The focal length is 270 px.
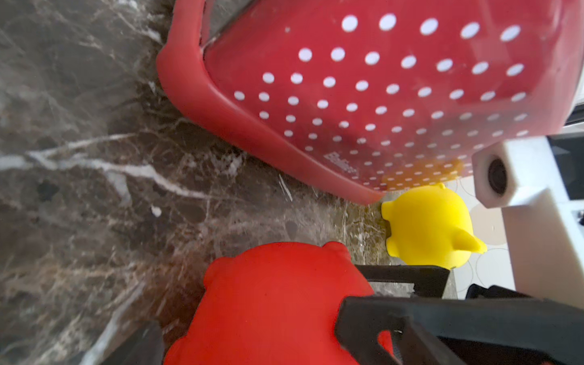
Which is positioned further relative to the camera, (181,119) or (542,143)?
(181,119)

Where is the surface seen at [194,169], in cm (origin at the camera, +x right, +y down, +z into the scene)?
(-6.5, -0.8, 17.8)

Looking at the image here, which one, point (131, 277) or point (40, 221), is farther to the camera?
point (131, 277)

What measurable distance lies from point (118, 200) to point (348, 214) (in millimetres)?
249

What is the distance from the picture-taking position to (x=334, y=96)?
15.0 centimetres

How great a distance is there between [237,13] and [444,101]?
11.6 cm

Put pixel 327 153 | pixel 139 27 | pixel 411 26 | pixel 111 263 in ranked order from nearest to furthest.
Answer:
pixel 411 26 < pixel 111 263 < pixel 139 27 < pixel 327 153

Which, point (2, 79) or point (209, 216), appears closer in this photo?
point (2, 79)

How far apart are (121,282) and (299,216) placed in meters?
0.155

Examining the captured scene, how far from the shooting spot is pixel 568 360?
83mm

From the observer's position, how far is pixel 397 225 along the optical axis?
1.278 ft

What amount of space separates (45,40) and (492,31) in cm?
20.1

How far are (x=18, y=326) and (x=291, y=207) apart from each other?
18.5cm

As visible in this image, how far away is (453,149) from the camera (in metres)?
0.200

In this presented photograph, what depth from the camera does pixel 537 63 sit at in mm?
130

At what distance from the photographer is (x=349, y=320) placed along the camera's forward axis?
0.104 m

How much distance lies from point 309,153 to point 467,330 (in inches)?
5.58

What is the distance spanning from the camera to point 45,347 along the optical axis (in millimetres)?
109

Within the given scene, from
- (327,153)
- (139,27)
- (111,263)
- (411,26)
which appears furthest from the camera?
(327,153)

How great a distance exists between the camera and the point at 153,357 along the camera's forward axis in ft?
0.286

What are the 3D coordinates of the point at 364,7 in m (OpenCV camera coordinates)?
(0.028, -0.063, 0.106)

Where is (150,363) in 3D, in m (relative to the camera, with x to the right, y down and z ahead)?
(-0.045, 0.054, 0.085)

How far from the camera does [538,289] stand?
0.475ft
